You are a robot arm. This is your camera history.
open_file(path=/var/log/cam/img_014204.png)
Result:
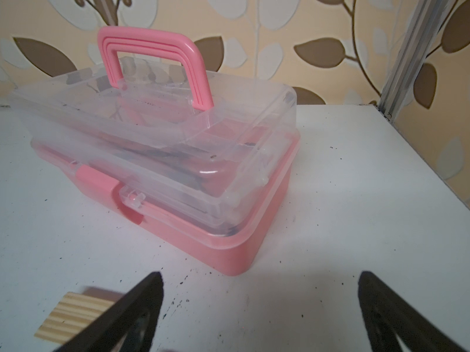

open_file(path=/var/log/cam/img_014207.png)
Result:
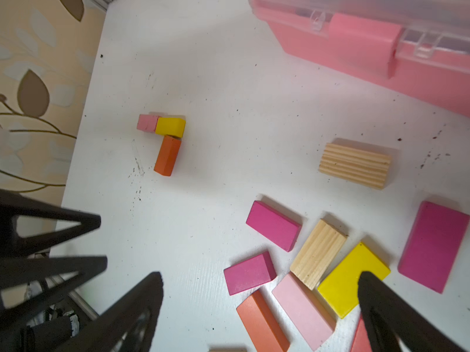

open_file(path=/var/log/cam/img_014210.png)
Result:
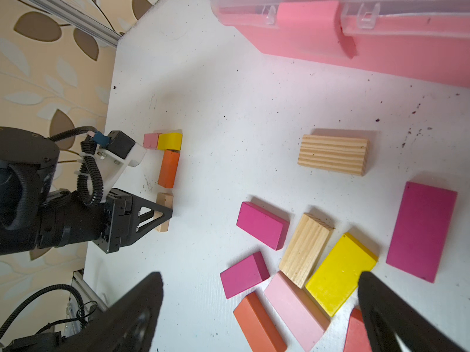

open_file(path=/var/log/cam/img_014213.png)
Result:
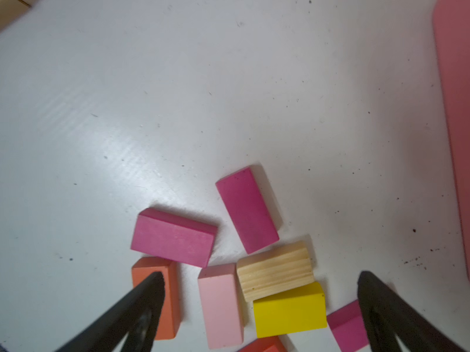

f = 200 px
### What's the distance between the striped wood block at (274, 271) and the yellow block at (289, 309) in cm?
around 3.6 centimetres

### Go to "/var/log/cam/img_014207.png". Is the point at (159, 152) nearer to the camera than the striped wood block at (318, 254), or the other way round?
the striped wood block at (318, 254)

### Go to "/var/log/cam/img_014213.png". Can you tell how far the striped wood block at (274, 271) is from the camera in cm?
around 16.1 centimetres

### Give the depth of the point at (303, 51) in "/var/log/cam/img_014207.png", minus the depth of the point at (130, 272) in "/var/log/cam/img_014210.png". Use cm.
-21.1 centimetres

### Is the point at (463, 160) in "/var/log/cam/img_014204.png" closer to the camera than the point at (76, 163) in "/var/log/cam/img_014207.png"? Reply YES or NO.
YES

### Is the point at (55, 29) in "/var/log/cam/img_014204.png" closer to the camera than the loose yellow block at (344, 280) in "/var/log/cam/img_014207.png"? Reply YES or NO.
NO

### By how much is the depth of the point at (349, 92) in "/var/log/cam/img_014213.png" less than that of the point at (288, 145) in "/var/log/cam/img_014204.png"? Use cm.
4.3 centimetres

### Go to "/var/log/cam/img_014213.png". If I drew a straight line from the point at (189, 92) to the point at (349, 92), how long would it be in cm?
around 13.2 centimetres

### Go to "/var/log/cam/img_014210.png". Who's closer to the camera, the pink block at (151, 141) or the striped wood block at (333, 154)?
the striped wood block

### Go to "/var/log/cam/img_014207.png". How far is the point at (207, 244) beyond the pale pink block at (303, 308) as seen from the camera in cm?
around 9.4 centimetres

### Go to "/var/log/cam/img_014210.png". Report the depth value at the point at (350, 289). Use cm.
around 15.3 centimetres

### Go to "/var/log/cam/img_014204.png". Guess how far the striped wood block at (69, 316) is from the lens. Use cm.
around 17.7 centimetres

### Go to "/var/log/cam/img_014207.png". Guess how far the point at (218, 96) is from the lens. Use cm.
around 31.5 centimetres

